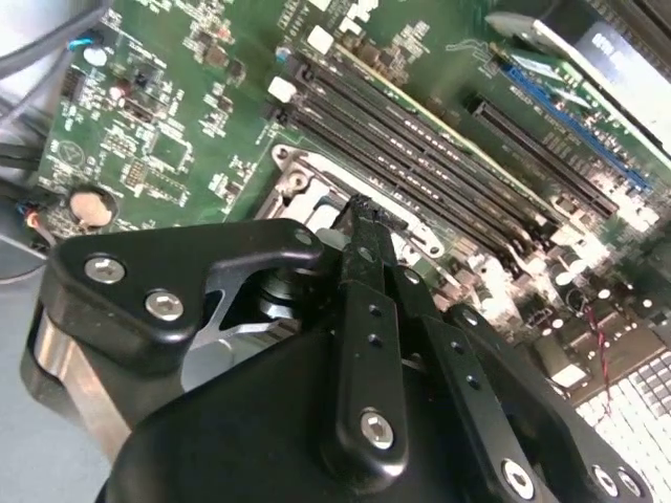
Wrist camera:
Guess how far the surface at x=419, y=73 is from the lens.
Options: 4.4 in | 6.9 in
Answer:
6.9 in
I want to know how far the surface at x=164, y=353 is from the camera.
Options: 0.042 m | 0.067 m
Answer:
0.067 m
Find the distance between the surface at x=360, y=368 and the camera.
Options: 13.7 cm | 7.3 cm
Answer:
7.3 cm
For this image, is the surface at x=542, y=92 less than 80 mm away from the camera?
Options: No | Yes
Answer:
No
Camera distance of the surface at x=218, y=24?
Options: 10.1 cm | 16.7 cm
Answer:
16.7 cm
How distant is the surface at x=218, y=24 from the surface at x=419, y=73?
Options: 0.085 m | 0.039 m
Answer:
0.085 m
